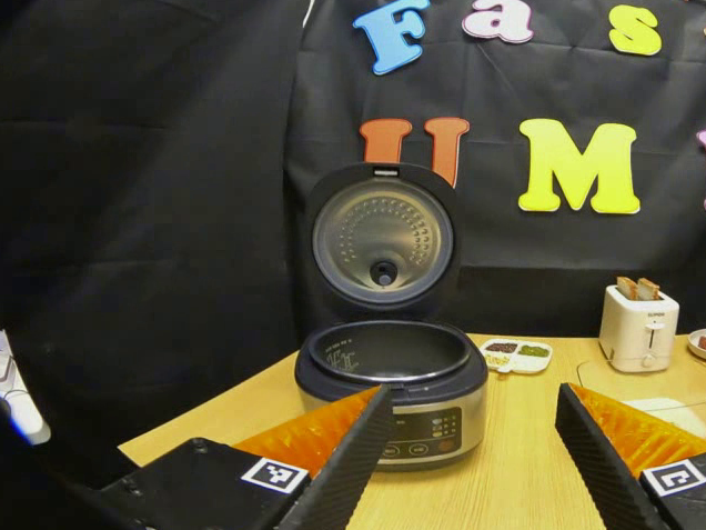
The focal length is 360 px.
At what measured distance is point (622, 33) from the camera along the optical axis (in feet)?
1.966

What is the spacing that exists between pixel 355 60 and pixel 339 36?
145mm

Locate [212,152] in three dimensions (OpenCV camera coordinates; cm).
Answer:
(-40.1, -30.9, 85.8)

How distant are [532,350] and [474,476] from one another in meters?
0.429

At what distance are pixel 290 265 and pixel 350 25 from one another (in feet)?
2.956

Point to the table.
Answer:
(503, 510)

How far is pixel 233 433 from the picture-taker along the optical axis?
44.3 centimetres

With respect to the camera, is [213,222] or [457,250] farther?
[213,222]

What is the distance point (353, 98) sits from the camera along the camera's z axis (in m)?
0.961

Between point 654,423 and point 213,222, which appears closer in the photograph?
point 654,423

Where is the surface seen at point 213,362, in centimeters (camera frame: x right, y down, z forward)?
(-41.7, 30.4, 91.9)

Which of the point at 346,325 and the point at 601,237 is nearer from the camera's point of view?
the point at 346,325

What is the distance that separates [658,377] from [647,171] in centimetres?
61.9

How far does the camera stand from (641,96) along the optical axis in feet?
2.037

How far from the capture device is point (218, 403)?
52.5 cm

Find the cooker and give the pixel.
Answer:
(392, 382)

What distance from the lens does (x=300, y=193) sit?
1041 mm

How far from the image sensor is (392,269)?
53.3cm

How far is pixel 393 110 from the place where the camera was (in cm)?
92.0
